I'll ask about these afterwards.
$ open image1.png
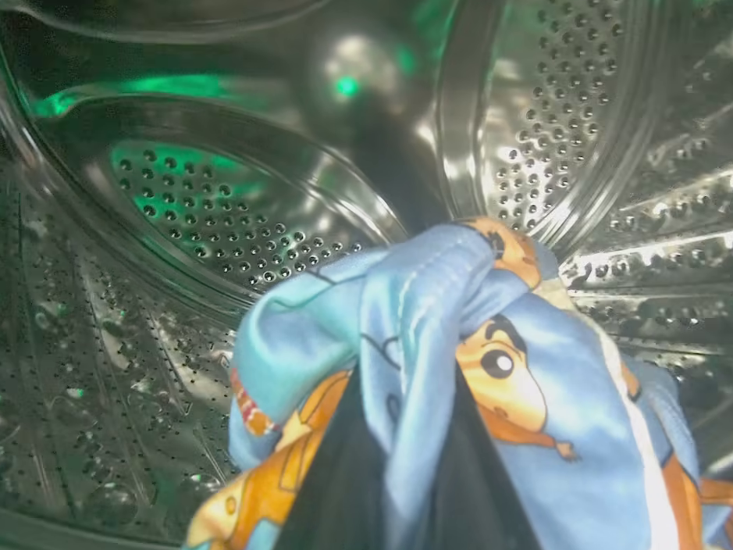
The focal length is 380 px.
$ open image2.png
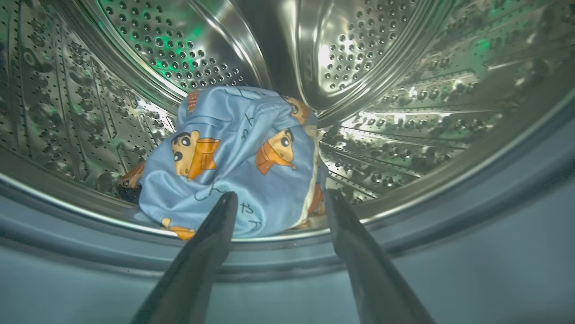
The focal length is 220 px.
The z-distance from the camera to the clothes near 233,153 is 5.8 inches.
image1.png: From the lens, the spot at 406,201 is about 11.8 inches away.
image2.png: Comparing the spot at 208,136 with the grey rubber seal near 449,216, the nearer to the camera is the grey rubber seal near 449,216.
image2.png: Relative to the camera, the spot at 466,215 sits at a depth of 4.2 inches.
